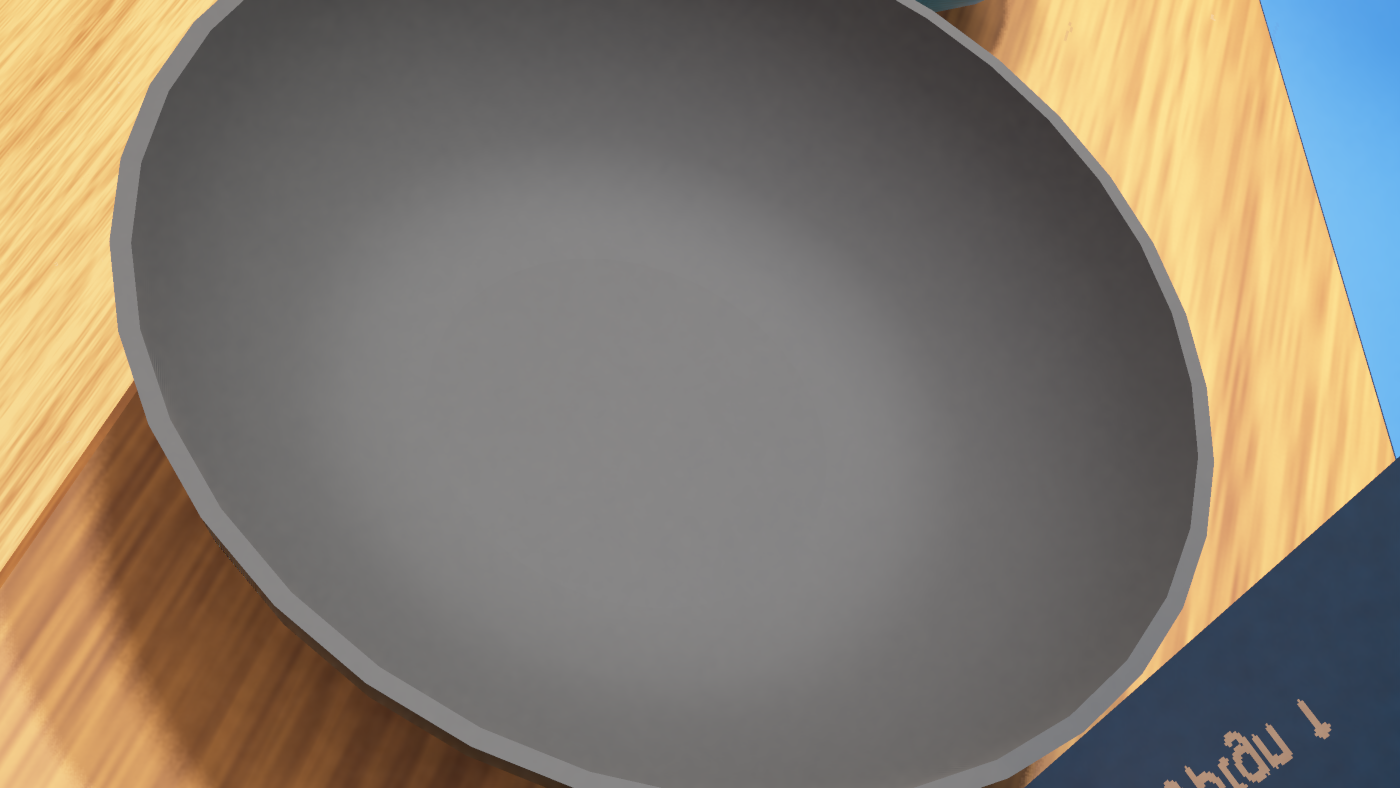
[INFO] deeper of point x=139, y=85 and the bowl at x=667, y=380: point x=139, y=85
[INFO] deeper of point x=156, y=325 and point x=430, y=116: point x=430, y=116
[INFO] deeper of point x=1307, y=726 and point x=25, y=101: point x=25, y=101
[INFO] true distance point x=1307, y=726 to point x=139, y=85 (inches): 43
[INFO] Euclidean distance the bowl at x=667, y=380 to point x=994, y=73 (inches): 3
